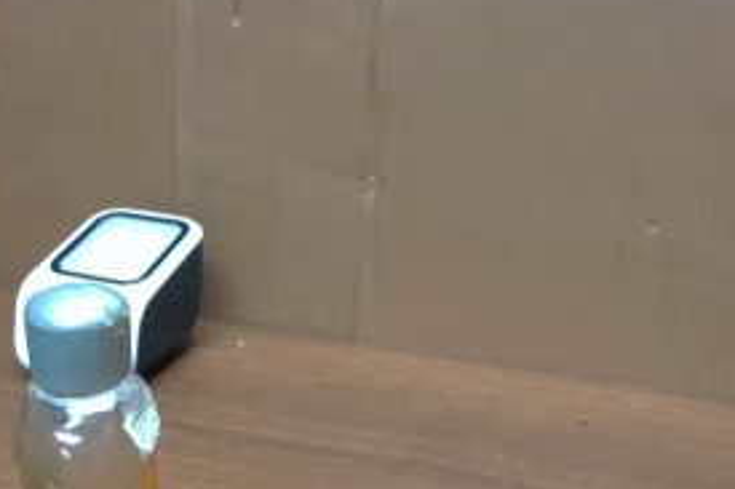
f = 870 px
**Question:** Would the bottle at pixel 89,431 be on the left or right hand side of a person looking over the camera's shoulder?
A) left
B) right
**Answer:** A) left

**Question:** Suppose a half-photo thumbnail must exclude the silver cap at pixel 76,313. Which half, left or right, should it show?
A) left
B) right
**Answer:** B) right

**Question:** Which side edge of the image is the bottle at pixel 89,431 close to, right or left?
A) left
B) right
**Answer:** A) left

